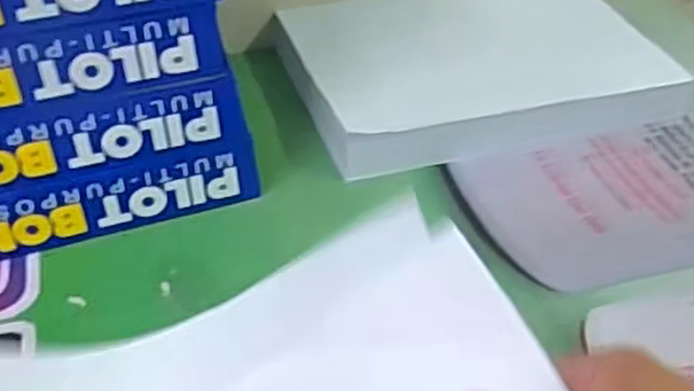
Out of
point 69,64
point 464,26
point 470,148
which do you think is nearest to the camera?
point 69,64

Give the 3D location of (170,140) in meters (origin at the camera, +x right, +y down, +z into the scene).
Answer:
(-0.110, -0.034, 0.514)

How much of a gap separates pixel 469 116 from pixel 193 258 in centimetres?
23.7

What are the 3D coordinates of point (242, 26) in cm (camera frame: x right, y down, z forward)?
(-9.1, -14.7, 72.0)

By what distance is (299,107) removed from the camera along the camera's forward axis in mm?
660

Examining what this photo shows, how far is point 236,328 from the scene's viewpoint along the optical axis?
428mm

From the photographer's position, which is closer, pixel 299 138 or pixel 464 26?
pixel 299 138

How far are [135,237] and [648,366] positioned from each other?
0.345 meters

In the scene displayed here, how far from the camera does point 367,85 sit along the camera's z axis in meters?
0.639

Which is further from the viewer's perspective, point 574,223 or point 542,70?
point 542,70

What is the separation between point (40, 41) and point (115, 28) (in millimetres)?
41

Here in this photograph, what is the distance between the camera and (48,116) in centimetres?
47.9

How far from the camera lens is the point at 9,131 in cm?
47.7

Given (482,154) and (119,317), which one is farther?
(482,154)

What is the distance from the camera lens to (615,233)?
54.4 cm

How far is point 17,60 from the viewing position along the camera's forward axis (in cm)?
45.1

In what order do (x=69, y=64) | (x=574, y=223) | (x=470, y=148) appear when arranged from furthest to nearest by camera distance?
1. (x=470, y=148)
2. (x=574, y=223)
3. (x=69, y=64)

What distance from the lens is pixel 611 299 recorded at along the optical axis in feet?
1.602

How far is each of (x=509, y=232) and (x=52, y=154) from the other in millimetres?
292

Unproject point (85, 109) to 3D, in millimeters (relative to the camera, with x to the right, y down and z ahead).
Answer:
(-154, -51, 485)

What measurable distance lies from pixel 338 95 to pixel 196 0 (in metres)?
0.181

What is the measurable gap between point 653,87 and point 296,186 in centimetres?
28.6

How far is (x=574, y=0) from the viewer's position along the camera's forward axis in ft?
2.345
